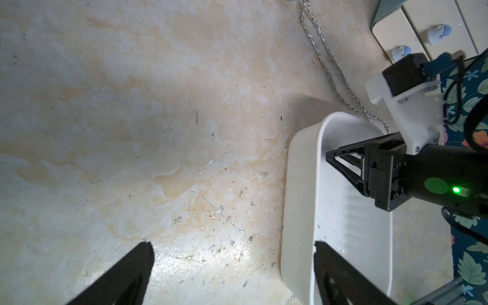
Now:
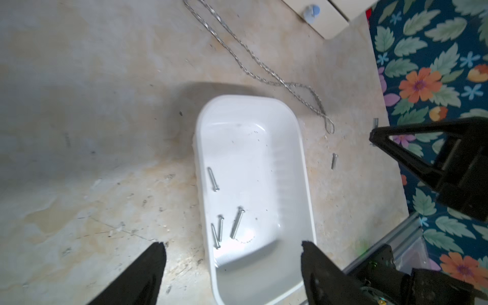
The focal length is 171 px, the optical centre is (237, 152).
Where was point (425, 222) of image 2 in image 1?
[469, 291]
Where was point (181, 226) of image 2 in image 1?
[264, 224]
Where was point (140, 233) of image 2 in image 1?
[233, 221]
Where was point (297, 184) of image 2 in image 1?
[376, 215]
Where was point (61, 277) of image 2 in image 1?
[169, 242]
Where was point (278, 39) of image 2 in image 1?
[365, 70]
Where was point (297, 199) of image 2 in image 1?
[373, 230]
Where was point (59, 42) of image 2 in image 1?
[206, 31]
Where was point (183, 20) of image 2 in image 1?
[296, 35]
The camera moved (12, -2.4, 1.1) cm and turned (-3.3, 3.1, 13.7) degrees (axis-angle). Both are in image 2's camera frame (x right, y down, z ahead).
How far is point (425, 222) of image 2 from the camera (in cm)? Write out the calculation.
Match in image 1: (469, 291)
Lens distortion: small, but non-square pixels can throw off triangulation
Estimated depth: about 53.5 cm
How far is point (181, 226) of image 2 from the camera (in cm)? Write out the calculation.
Match in image 1: (264, 224)
Lens distortion: small, but non-square pixels can throw off triangulation
Estimated depth: about 23.0 cm
